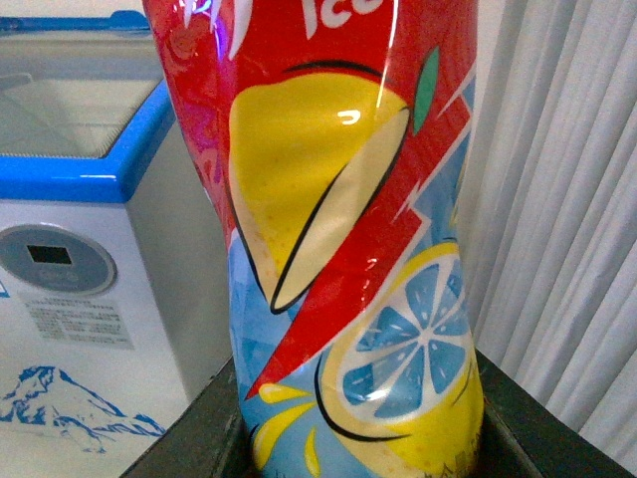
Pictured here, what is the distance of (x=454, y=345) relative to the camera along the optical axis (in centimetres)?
6.6

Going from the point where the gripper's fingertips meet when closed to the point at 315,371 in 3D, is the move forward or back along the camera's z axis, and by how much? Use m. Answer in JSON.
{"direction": "back", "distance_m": 0.037}

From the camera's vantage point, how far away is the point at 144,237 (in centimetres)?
33.0

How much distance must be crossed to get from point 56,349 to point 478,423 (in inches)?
18.01

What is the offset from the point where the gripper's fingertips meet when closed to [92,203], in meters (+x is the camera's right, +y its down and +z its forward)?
(-0.182, -0.053, 0.202)

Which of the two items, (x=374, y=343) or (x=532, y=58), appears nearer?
(x=374, y=343)

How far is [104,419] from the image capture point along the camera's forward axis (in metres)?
0.473

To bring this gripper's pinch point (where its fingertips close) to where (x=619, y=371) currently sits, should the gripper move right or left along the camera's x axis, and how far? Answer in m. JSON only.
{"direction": "right", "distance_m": 0.274}

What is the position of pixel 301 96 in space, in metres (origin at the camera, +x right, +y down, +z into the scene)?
(-0.003, -0.023, 0.062)

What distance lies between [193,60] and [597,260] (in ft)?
1.402

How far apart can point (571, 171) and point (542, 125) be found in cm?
9.4

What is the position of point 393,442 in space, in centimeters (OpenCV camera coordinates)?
(1.2, 3.1, 6.2)

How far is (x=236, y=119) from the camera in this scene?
63 mm

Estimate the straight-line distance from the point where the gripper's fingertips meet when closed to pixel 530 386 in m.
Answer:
0.513

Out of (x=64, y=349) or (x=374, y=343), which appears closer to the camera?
(x=374, y=343)

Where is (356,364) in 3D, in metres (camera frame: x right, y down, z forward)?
(0.006, 0.019, 0.062)

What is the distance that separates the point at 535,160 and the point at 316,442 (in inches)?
22.07

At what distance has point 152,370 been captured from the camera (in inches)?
16.35

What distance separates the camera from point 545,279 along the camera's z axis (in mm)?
501

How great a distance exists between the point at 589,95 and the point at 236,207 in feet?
1.549

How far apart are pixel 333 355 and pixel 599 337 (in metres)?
0.428

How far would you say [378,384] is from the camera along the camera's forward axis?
0.062m

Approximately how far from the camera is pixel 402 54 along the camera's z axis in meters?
0.061

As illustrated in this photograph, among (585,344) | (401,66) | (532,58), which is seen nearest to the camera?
(401,66)

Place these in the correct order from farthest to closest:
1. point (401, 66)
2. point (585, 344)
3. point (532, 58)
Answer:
point (532, 58), point (585, 344), point (401, 66)

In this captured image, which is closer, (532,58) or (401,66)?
(401,66)

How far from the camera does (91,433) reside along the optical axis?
0.494 m
